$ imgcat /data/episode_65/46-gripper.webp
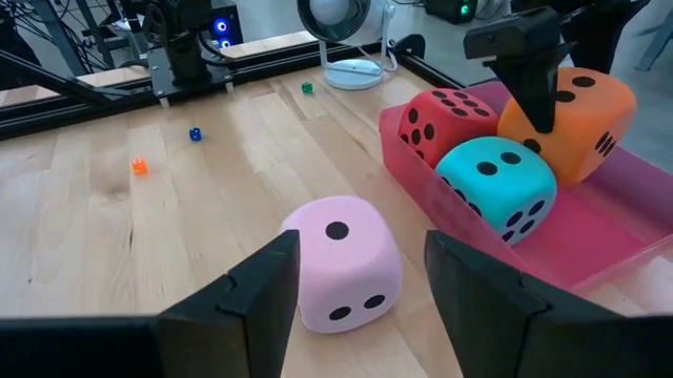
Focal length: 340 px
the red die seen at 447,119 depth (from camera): 30.2 cm
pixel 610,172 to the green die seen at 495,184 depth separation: 11.1 cm
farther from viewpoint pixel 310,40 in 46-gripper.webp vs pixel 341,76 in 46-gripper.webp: pixel 310,40 in 46-gripper.webp
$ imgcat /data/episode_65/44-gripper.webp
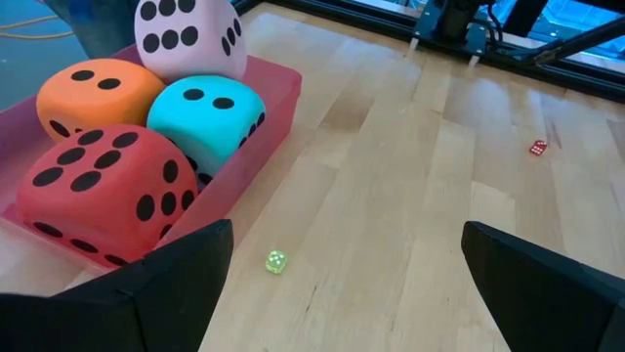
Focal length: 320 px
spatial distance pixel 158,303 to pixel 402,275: 23.4 cm
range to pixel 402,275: 26.7 cm
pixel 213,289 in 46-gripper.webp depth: 6.7 cm
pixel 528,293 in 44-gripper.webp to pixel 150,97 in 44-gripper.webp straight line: 28.3 cm
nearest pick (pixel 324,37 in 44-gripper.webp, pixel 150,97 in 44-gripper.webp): pixel 150,97 in 44-gripper.webp
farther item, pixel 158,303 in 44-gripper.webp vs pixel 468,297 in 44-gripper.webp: pixel 468,297 in 44-gripper.webp
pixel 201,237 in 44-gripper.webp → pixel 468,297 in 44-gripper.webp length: 24.7 cm
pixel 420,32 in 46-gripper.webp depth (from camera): 311.5 cm
